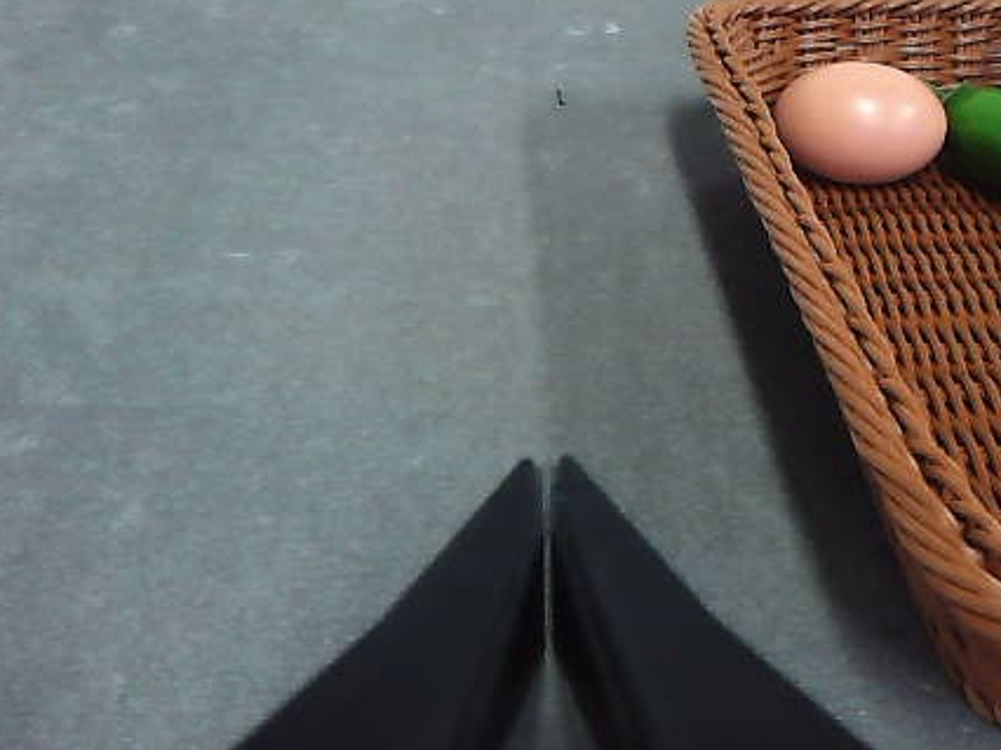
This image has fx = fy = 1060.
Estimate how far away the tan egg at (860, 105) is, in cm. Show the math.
True size: about 4.4 cm
Edges: (860, 62), (860, 182)
Size in pixels = 182 - 62 = 120 px
Depth = focal length * true size / size in pixels = 1060 * 4.4 / 120 = 38.9 cm
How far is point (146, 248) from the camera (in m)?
0.374
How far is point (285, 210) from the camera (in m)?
0.396
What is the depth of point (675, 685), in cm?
7.6
